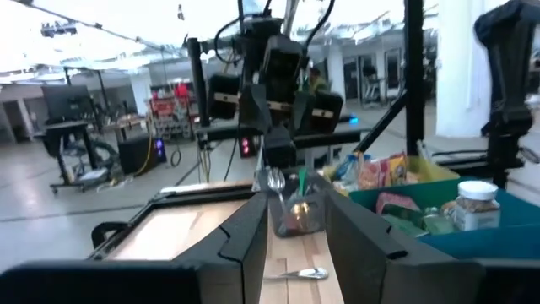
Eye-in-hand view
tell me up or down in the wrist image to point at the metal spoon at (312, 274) down
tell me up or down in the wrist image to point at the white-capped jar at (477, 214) down
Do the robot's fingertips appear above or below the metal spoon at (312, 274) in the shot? above
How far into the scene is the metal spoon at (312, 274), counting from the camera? 42.0 centimeters
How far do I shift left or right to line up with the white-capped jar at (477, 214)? 28.0 centimeters to the right
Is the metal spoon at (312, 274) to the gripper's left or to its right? right
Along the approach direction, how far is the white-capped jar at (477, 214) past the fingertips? 23.7 centimeters
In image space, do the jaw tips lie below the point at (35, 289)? no
